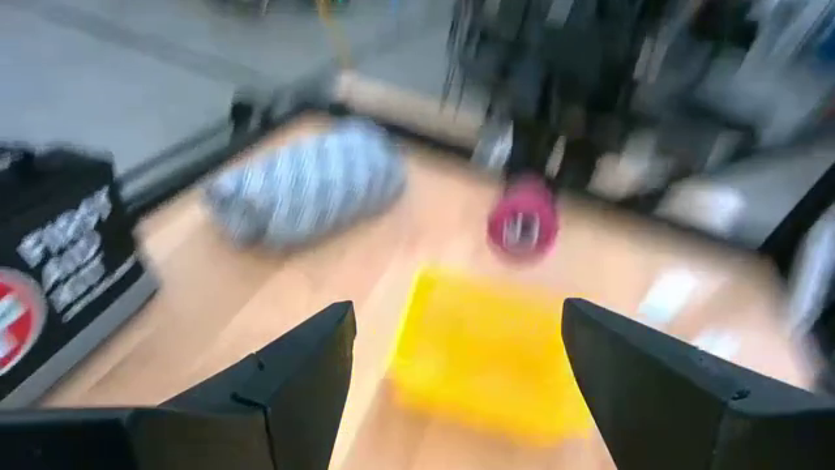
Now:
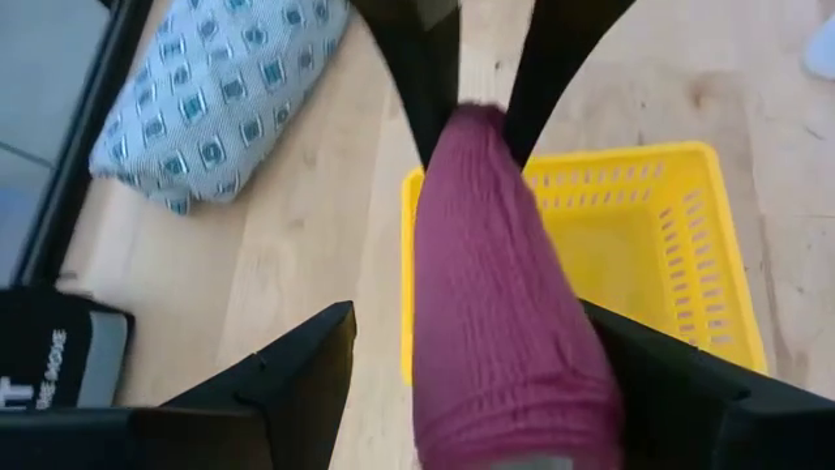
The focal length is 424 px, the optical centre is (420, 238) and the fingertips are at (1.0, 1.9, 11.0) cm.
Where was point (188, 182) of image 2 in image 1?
[270, 221]
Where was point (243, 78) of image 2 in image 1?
[335, 183]
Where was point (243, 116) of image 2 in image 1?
[322, 204]
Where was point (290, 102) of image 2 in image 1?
[345, 219]
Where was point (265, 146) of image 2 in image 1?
[321, 231]
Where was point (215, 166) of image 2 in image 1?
[292, 222]
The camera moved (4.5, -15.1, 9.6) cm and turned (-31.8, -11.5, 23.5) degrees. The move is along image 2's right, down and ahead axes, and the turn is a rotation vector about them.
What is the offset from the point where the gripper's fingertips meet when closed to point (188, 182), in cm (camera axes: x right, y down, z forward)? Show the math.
In image 1: (270, 221)
Lens distortion: small
Without the rotation = (270, 221) rotated by (31.8, 11.5, -23.5) degrees = (300, 23)
Parallax in y = 23 − 182 = -159 px
Pixels from centre = 23 − 238 = -215 px
Depth = (focal length × move down − pixels from centre × move ahead) / parallax = (424 × (-15.1) − (-215) × 9.6) / (-159) = (-6402.4 − (-2064)) / (-159) = -4338.4 / (-159) = 27.3 cm
Right of the camera ≈ -15.1 cm
Down from the camera ≈ -3.7 cm
From the fingertips = (right, down, depth) − fingertips = (-15.1, -3.7, 27.3) − (1.0, 1.9, 11.0) = (-16.1, -5.6, 16.3) cm
Between the fingers? no
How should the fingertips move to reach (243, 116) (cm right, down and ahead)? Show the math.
In image 1: (322, 204)
Lens distortion: small
Without the rotation = (322, 204) rotated by (31.8, 11.5, -23.5) degrees = (338, -25)
Parallax in y = -25 − 116 = -141 px
Pixels from centre = -25 − 238 = -263 px
Depth = (focal length × move down − pixels from centre × move ahead) / parallax = (424 × (-15.1) − (-263) × 9.6) / (-141) = (-6402.4 − (-2524.8)) / (-141) = -3877.6 / (-141) = 27.5 cm
Right of the camera = (x − centre x) × depth / focal length = (243 − 420) × 27.5 / 424 = -11.5 cm
Down from the camera = (y − centre y) × depth / focal length = (116 − 238) × 27.5 / 424 = -7.9 cm
From the fingertips = (right, down, depth) − fingertips = (-11.5, -7.9, 27.5) − (1.0, 1.9, 11.0) = (-12.5, -9.8, 16.5) cm
Between the fingers? no
